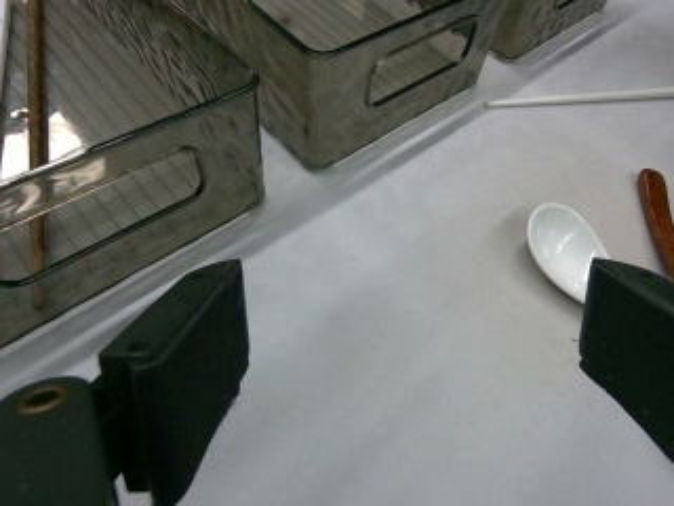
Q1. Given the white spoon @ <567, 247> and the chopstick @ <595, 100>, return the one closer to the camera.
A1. Should be the white spoon.

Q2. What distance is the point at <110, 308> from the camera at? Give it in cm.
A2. Around 21.1 cm.

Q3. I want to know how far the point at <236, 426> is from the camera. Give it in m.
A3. About 0.188 m.

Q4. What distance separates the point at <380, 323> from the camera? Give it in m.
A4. 0.214 m.

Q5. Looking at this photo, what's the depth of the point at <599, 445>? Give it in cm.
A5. About 18.9 cm from the camera.

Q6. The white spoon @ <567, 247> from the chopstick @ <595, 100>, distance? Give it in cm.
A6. Looks like 15.6 cm.

